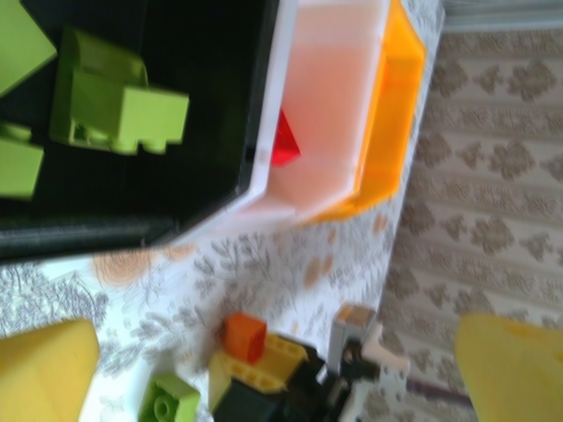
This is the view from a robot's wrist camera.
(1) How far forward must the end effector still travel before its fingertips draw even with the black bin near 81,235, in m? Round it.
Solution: 0.05 m
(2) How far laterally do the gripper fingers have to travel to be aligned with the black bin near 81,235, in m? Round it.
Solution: 0.07 m to the left
